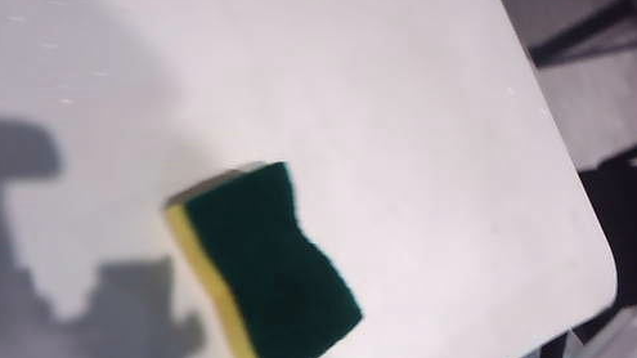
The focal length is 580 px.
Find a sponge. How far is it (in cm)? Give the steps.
Pixel: (264, 273)
Edge pixels: (210, 299), (316, 246)
Apparent size = √((316 - 210)² + (299 - 246)²) = 119 px
Real size ≈ 6.4 cm
Depth = focal length × real size / apparent size = 580 × 6.4 / 119 = 31.2 cm
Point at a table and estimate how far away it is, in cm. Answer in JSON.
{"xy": [434, 95], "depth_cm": 45.7}
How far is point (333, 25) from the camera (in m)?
0.413
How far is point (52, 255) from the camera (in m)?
0.260
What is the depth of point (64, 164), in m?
0.275
